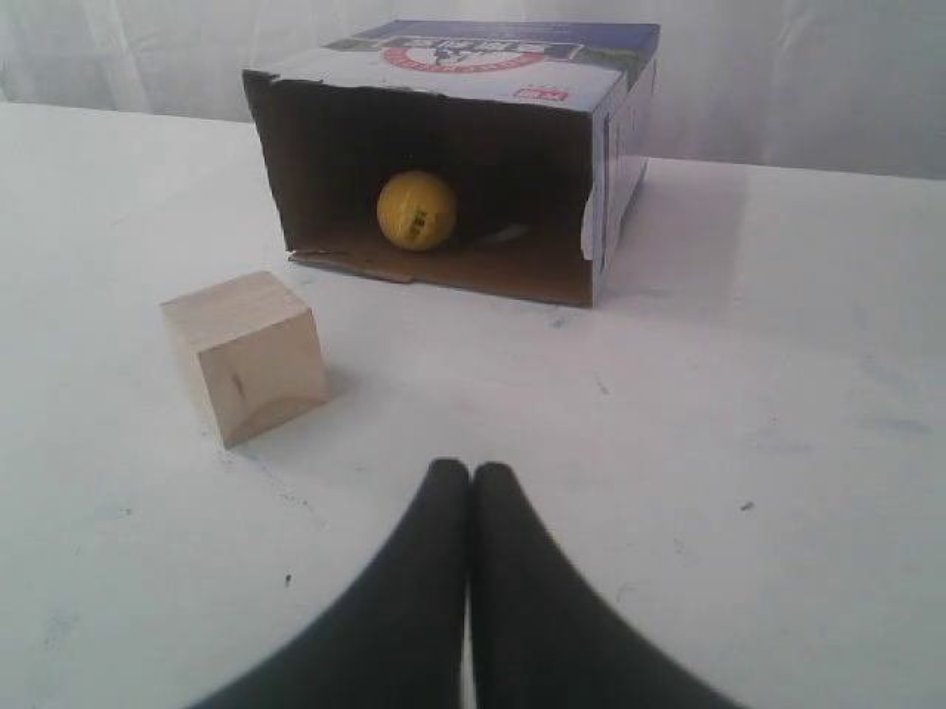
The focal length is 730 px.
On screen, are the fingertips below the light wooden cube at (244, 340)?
Yes.

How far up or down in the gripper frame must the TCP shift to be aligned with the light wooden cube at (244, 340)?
Down by 6.3 centimeters.

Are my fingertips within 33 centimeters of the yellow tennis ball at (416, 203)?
No.

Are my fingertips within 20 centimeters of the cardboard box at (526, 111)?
No.

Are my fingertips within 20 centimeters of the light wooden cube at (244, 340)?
No.

